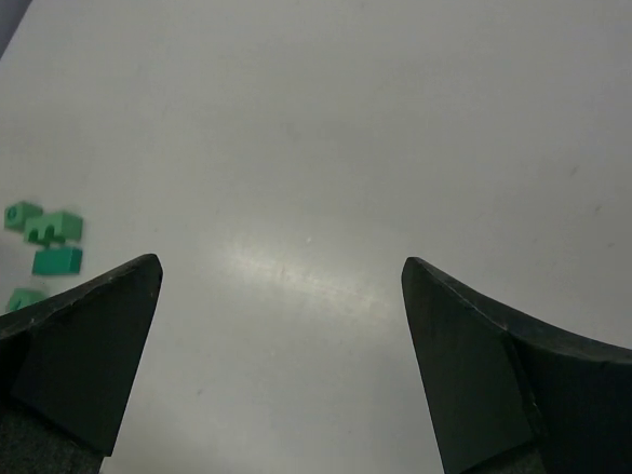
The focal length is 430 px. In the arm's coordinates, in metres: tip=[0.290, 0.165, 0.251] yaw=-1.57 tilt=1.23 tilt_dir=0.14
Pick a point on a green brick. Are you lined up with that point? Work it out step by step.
Green brick: pixel (64, 260)
Spot straight below the gripper: (392, 321)
Error right in the image ≈ -0.364 m
Error up in the image ≈ 0.072 m
Image right, in the arm's axes = (cos(yaw), sin(yaw)) = (cos(-1.57), sin(-1.57)) = (0.001, -1.000)
Image up, in the arm's axes = (-sin(yaw), cos(yaw)) = (1.000, 0.001)
Move = error right · image right + error up · image up = -0.364 · (0.001, -1.000) + 0.072 · (1.000, 0.001) = (0.072, 0.364) m
Goal = tip + move = (0.290, 0.165) + (0.072, 0.364) = (0.362, 0.529) m
Distance to move = √(0.072² + 0.364²) = 0.371 m
Lined up (within 0.02 m)? 0.371 ≥ 0.02, so no
